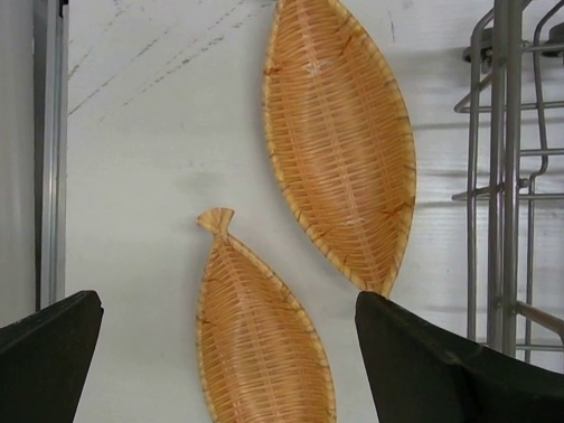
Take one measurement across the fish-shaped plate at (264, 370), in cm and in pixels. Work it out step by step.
Physical span ≈ 10.5 cm
Edge pixels: (200, 380), (322, 345)
Span in pixels = √((322 − 200)² + (380 − 345)²) = 127 px
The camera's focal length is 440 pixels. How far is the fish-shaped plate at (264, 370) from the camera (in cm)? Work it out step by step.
Depth = focal length × physical span ÷ span in pixels = 440 × 10.5 ÷ 127 = 36.4 cm
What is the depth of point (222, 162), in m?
0.38
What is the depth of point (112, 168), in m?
0.40
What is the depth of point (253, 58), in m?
0.37
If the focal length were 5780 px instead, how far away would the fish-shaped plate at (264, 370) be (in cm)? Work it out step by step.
Depth = focal length × physical span ÷ span in pixels = 5780 × 10.5 ÷ 127 = 477.9 cm
